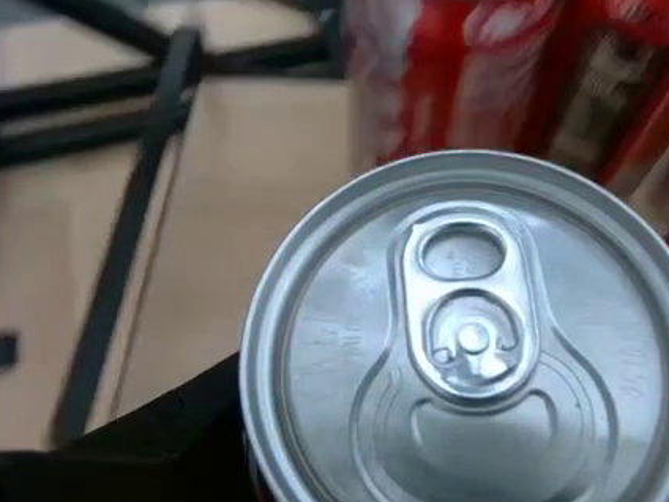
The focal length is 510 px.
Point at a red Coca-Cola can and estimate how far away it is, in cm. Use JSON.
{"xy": [447, 27], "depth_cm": 14.3}
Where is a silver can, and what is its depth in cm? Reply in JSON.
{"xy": [482, 379], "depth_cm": 6.5}
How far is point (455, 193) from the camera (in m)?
0.079
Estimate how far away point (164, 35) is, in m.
0.374
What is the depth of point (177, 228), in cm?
23.3
